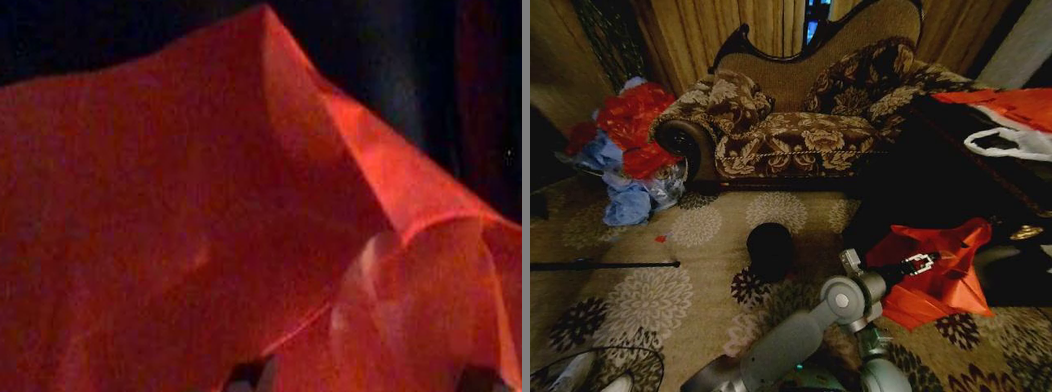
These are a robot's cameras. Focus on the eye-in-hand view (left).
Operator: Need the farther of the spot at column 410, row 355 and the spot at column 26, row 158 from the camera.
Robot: spot at column 26, row 158
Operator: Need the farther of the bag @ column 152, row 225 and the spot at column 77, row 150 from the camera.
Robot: spot at column 77, row 150
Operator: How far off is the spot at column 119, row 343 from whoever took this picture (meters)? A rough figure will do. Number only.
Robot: 0.25
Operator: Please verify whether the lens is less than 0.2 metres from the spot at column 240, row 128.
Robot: No.
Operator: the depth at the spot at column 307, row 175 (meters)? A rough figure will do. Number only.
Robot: 0.25
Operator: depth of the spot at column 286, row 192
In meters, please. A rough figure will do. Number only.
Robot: 0.26
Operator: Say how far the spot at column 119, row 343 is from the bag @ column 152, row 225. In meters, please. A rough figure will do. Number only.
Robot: 0.05
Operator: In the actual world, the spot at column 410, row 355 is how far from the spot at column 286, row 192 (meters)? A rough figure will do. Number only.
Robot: 0.09
